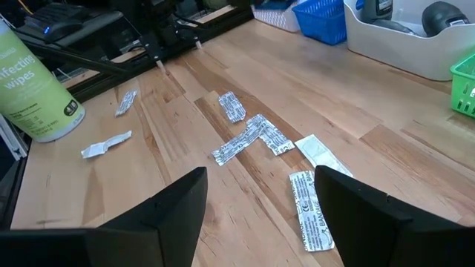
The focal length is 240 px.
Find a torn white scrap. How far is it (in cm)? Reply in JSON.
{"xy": [98, 148], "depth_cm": 40.2}
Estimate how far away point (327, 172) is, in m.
0.096
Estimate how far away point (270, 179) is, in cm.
28.4
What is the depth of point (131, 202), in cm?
31.3
